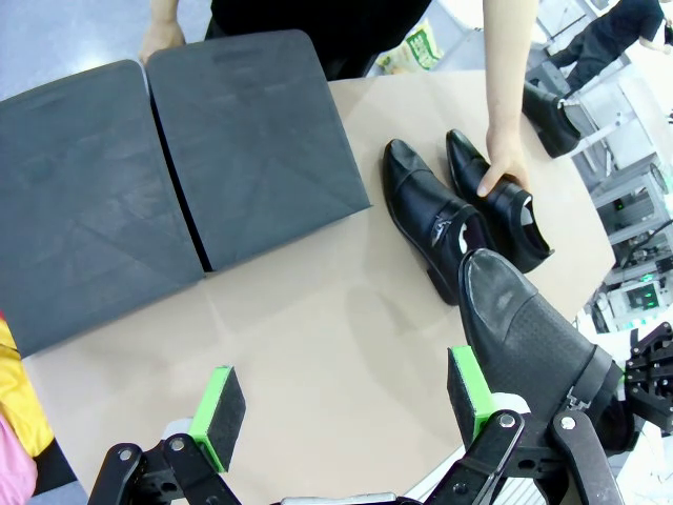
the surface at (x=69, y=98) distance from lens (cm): 29.1
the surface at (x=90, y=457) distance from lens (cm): 31.3
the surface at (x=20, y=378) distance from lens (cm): 57.8
